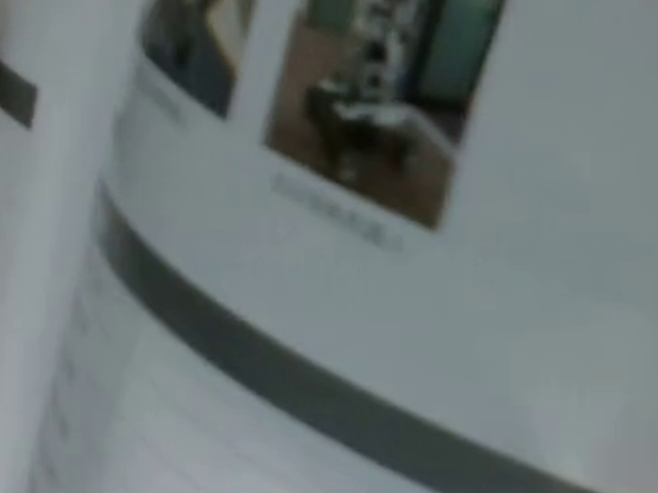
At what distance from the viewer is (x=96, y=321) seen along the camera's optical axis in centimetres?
17.7

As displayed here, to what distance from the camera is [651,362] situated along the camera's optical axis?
0.434 ft

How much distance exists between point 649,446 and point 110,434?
0.260ft

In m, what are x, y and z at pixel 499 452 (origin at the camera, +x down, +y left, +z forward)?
(0.024, -0.020, 0.141)

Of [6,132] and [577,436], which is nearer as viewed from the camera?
[577,436]

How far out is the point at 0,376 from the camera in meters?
0.20

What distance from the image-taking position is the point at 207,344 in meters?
0.16

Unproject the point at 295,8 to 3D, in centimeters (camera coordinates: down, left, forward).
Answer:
(-2.8, 0.4, 14.7)

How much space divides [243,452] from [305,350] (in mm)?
18

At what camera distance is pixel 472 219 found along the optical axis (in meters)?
0.14

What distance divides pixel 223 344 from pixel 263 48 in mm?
39

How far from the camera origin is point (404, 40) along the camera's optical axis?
0.457 ft

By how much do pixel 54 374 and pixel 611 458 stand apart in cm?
9.4

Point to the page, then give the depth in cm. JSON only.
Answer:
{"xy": [625, 132], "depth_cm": 13.0}

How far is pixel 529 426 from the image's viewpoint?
0.455 ft

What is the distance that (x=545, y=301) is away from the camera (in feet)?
0.44
